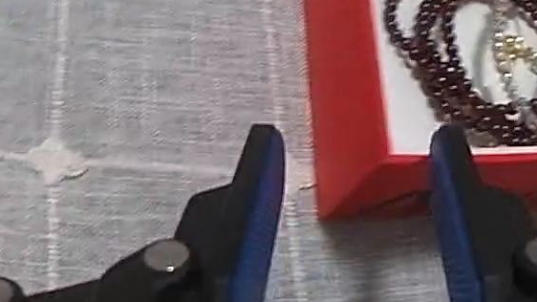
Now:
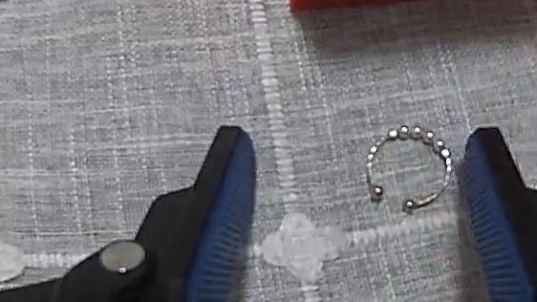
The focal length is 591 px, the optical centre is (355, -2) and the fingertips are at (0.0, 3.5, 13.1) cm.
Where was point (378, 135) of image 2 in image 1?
out of view
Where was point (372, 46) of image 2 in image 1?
[377, 252]
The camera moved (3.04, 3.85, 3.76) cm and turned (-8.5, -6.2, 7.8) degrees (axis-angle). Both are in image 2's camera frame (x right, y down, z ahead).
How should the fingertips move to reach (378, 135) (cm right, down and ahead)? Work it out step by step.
Match in image 1: out of view, so can't triangulate
Depth by eye ≈ 13.2 cm
Right of the camera = (x - centre x) × depth / focal length = (378 - 355) × 13.2 / 591 = 0.5 cm
Down from the camera = (y - centre y) × depth / focal length = (135 - (-2)) × 13.2 / 591 = 3.1 cm
Offset = (right, down, depth) - fingertips = (0.5, 3.1, 13.2) - (0.0, 3.5, 13.1) = (0.5, -0.4, 0.1) cm
Would the fingertips close on that exact spot? yes
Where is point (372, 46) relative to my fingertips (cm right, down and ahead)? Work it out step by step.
Match in image 1: (377, 252)
Lens distortion: too large to triangulate
Depth by eye ≈ 14.2 cm
Right of the camera = (x - centre x) × depth / focal length = (372 - 355) × 14.2 / 591 = 0.4 cm
Down from the camera = (y - centre y) × depth / focal length = (46 - (-2)) × 14.2 / 591 = 1.2 cm
Offset = (right, down, depth) - fingertips = (0.4, 1.2, 14.2) - (0.0, 3.5, 13.1) = (0.4, -2.3, 1.1) cm
Would the fingertips close on that exact spot? no
